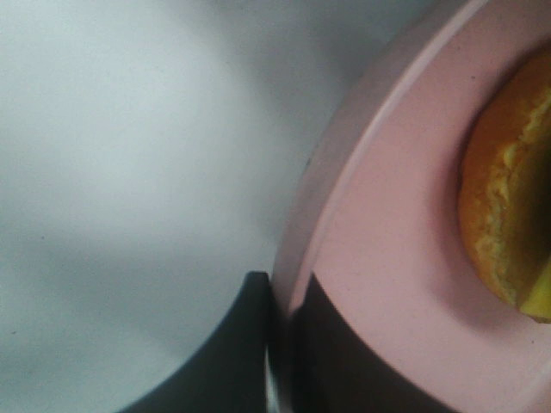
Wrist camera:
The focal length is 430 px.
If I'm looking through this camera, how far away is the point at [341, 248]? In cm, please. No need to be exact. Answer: 11
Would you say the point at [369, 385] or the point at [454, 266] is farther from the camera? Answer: point at [454, 266]
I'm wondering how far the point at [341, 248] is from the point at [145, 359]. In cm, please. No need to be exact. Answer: 16
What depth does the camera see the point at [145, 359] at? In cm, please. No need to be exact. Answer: 22
